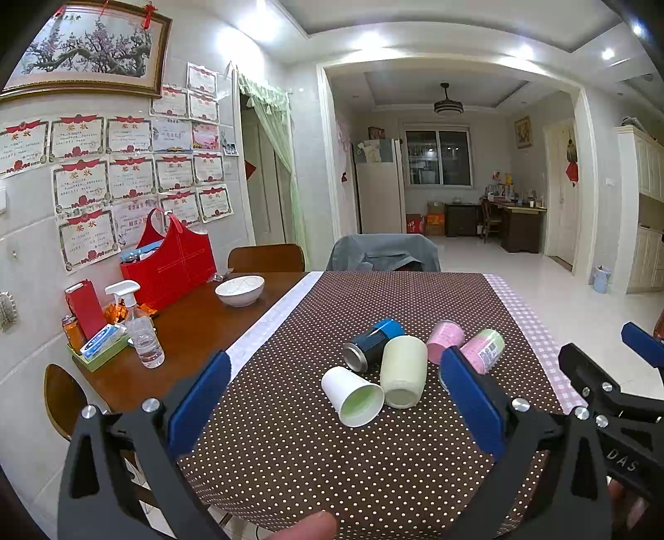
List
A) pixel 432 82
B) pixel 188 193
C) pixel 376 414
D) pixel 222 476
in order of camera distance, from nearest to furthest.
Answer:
1. pixel 222 476
2. pixel 376 414
3. pixel 188 193
4. pixel 432 82

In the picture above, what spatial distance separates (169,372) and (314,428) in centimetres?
36.8

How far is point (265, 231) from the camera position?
2.573m

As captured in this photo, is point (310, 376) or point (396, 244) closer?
point (310, 376)

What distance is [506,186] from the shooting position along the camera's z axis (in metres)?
3.977

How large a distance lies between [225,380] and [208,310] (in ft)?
2.469

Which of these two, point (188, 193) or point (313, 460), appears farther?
point (188, 193)

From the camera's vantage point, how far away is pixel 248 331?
2.002 feet

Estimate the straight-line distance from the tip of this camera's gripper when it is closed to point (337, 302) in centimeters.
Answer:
60.0

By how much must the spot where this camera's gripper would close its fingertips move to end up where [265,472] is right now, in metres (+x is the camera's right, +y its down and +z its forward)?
(-0.089, 0.222, 0.124)

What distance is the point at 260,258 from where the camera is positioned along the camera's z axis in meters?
1.223

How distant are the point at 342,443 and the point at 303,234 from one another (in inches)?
95.75

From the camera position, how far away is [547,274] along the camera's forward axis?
7.648ft

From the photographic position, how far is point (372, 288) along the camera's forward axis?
0.796m

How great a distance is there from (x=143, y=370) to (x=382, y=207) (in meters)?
3.872

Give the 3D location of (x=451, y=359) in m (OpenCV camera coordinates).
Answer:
(0.051, 0.036, 0.097)

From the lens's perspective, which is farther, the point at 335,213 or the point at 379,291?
the point at 335,213

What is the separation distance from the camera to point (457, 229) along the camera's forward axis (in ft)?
14.186

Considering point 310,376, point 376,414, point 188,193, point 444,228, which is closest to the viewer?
point 376,414

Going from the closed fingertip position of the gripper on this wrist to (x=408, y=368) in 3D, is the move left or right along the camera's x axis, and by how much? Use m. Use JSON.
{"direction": "right", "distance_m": 0.110}

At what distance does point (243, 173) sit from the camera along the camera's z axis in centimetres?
161.5

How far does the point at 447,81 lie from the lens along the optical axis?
2670mm

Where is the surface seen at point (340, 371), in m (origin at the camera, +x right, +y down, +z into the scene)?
(0.010, 0.146, 0.374)

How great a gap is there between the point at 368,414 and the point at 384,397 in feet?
0.117

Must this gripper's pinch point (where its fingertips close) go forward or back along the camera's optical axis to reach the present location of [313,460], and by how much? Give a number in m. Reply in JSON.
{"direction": "forward", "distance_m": 0.143}

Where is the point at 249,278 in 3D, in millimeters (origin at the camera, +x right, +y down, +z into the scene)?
(-297, 5, 866)

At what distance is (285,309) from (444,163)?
487.3 cm
